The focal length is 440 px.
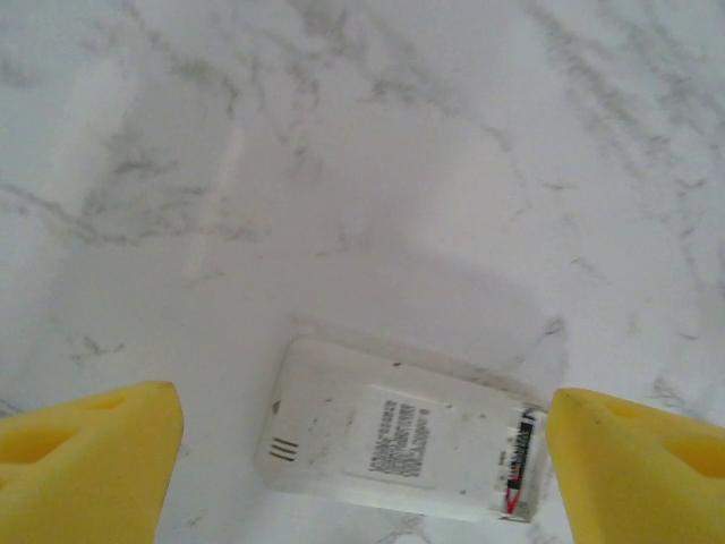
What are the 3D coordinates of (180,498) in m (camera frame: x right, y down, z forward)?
(-0.061, 0.077, 0.149)

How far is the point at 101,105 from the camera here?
0.15m

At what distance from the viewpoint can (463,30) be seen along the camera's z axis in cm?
21.2

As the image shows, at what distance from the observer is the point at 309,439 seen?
0.15 metres

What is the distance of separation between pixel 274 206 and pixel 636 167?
0.21m

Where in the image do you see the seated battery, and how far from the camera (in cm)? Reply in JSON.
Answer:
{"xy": [515, 465], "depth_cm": 18.8}

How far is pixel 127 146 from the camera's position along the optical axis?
0.15m

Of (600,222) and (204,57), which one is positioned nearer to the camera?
(204,57)

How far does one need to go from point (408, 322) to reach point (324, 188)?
6.5 centimetres

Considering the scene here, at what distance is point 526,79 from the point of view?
22.6cm

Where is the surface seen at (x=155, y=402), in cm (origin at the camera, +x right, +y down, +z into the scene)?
(-4.0, 2.6, 8.5)

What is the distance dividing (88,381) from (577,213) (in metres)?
0.23

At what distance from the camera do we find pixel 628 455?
0.07 meters

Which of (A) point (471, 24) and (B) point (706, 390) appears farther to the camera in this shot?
(B) point (706, 390)

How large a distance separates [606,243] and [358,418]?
171 millimetres

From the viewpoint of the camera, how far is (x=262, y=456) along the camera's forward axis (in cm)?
15.4

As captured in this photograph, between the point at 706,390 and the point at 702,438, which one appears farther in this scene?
the point at 706,390

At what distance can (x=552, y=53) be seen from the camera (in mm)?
235
